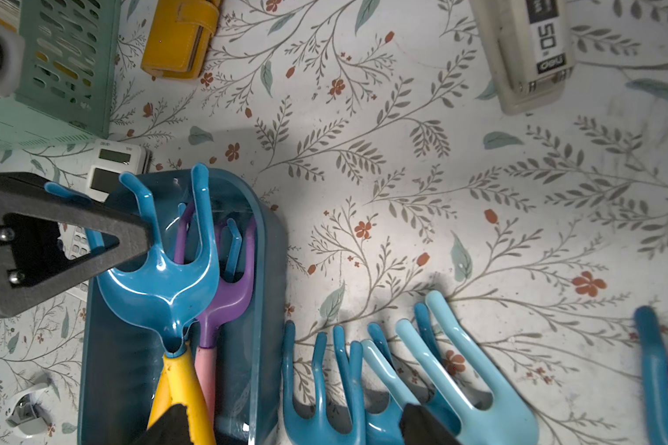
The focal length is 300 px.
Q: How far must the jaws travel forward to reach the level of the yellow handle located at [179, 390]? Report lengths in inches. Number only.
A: 3.0
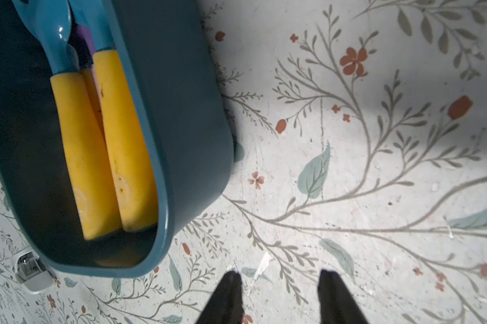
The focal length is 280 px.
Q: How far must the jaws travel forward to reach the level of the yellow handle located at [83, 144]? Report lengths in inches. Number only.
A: 4.0
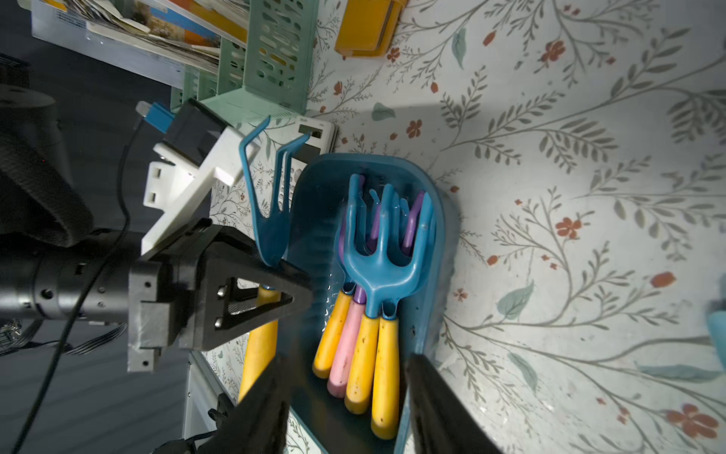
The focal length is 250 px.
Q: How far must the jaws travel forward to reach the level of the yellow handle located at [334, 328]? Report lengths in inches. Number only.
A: 5.1
